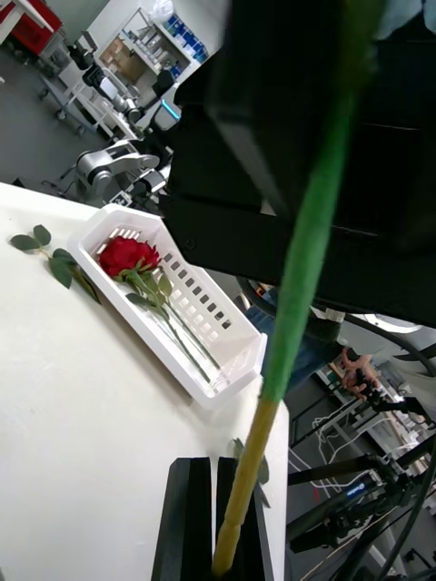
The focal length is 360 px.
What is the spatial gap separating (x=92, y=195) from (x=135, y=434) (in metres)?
1.869

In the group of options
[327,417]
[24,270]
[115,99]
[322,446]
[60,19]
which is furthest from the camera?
[60,19]

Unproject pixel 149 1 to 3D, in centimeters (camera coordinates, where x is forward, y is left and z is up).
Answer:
(520.4, 98.4, 428.8)

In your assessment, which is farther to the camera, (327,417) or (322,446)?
(327,417)

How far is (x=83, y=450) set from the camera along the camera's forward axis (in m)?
0.347

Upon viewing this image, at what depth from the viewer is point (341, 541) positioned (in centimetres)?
104.5

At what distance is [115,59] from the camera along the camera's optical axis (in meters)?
5.415

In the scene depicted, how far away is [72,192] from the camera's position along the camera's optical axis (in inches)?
92.57

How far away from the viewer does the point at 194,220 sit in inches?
4.10

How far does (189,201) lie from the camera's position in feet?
0.338

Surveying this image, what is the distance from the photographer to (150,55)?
5.414 m

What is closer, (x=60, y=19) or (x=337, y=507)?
(x=337, y=507)

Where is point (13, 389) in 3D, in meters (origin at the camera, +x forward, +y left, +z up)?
(0.334, 0.192, -0.094)

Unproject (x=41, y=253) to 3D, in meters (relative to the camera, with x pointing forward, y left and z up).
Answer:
(0.541, 0.267, 0.057)

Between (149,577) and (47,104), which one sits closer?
(149,577)

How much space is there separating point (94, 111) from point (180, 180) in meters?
6.214

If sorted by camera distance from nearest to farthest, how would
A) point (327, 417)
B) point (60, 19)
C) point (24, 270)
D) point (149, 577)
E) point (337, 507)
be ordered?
point (149, 577)
point (24, 270)
point (337, 507)
point (327, 417)
point (60, 19)

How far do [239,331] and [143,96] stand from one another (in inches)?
75.32

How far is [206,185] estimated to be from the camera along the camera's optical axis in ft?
0.331

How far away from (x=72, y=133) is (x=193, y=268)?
4.556m

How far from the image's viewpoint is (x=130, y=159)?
6.552ft

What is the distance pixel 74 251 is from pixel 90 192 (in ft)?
5.249

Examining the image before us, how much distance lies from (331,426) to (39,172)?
3791 millimetres
